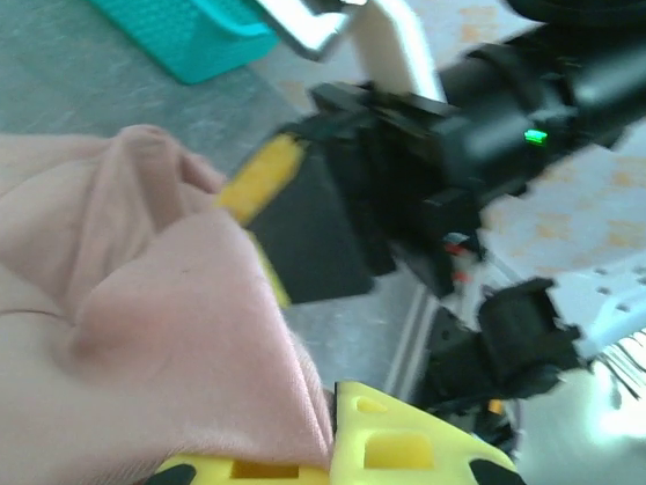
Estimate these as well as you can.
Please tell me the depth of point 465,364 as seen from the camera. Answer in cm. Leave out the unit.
42.4

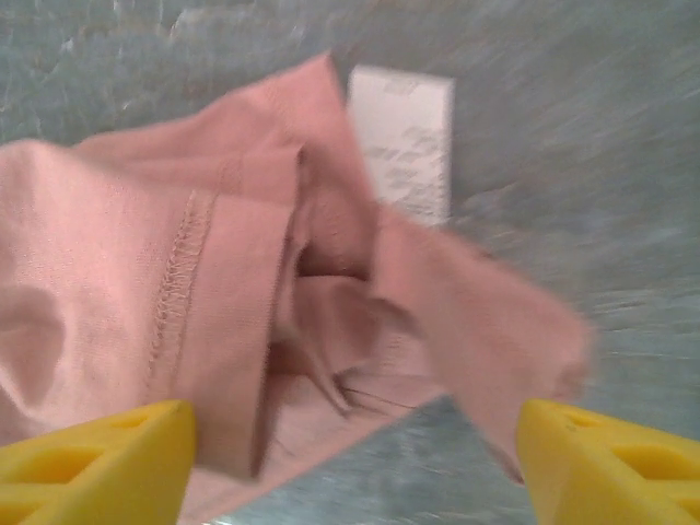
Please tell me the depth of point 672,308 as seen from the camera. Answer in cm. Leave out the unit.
15.0

